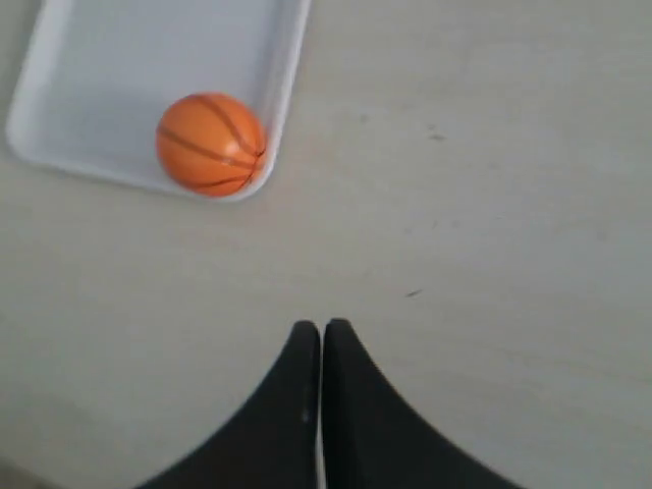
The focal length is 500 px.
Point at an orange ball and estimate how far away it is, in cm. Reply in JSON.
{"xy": [211, 138], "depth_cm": 26.3}
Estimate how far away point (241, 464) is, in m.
0.064
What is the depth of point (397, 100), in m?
0.303
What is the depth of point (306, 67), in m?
0.321
